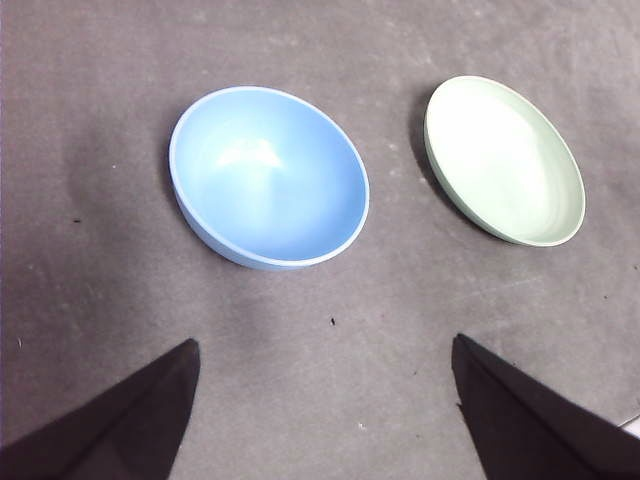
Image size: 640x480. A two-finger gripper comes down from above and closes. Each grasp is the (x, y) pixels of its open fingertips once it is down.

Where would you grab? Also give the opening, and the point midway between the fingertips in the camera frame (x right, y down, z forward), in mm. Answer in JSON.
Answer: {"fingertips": [[468, 236], [481, 195]], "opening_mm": 56, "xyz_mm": [142, -24, 436]}

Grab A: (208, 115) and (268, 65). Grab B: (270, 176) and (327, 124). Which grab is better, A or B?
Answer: B

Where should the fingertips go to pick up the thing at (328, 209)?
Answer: [[281, 199], [357, 247]]

